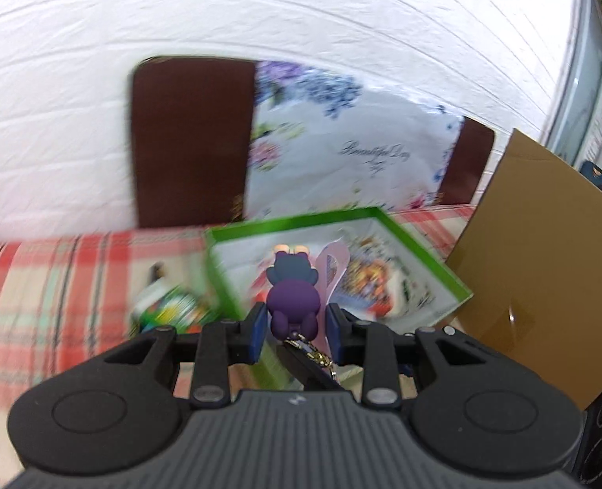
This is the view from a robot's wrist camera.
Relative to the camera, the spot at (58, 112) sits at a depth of twenty-five centimetres.
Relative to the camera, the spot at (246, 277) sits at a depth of thirty-six centimetres.
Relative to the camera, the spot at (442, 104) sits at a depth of fifty-one centimetres.
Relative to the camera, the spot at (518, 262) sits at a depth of twenty-nine centimetres.
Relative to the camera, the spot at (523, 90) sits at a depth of sixty-one centimetres.
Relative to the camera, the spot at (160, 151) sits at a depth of thirty-four centimetres.
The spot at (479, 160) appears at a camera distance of sixty-seven centimetres.
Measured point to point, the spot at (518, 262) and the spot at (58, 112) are sixty centimetres apart.
